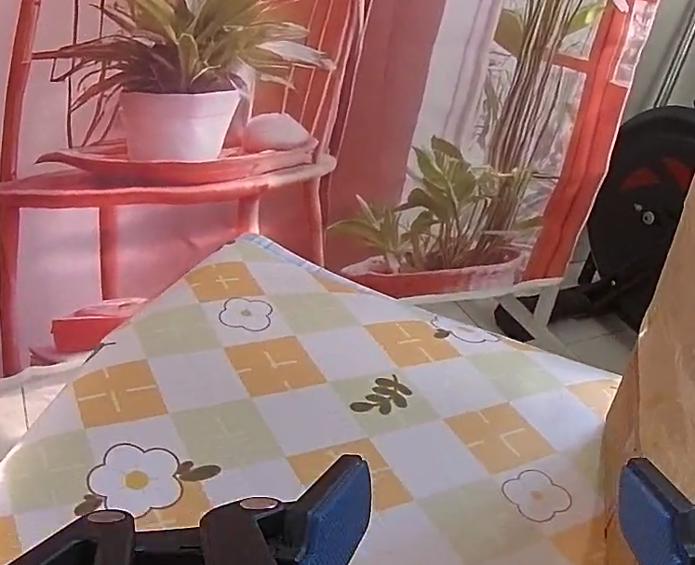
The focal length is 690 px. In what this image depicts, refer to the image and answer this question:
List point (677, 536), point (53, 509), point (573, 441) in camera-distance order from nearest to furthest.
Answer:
point (677, 536), point (53, 509), point (573, 441)

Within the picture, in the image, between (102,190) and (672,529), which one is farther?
(102,190)

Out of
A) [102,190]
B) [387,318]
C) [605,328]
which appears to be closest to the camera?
[387,318]

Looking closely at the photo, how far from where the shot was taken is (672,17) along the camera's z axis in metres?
1.26

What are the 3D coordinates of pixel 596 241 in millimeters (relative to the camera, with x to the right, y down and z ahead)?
(497, -85, 1343)

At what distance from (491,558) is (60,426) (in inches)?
9.97

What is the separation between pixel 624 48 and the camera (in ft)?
3.06

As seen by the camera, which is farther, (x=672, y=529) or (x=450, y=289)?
(x=450, y=289)

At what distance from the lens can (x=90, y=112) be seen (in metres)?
0.68

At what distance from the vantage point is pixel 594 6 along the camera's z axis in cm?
87.2

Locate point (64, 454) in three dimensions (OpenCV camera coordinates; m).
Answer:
(-0.163, 0.093, 0.364)

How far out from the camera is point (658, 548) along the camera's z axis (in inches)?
3.75

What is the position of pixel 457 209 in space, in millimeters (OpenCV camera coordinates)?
(154, -103, 981)

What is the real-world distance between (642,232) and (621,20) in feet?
1.58

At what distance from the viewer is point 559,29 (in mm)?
872

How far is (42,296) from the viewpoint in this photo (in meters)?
0.76

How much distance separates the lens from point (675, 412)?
0.28 metres

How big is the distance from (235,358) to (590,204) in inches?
31.21

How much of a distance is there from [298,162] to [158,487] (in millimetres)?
532

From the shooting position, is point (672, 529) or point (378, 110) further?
point (378, 110)

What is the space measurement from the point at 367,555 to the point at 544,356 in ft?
0.77

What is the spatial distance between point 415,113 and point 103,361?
0.56m

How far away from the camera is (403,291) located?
3.363ft
